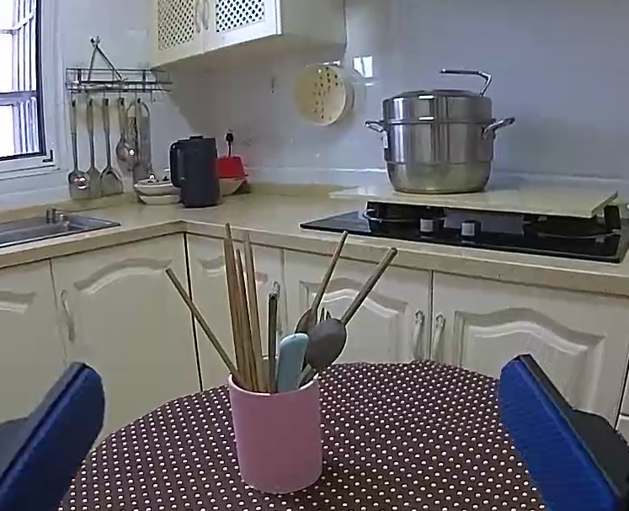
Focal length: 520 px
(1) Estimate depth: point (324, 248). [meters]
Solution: about 1.170 m
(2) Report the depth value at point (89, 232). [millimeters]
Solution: about 1351 mm
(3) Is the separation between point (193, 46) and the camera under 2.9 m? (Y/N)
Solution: Y
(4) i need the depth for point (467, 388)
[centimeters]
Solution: about 62.2 cm
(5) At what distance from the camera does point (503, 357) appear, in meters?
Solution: about 0.932 m
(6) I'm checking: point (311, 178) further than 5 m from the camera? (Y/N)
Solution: N
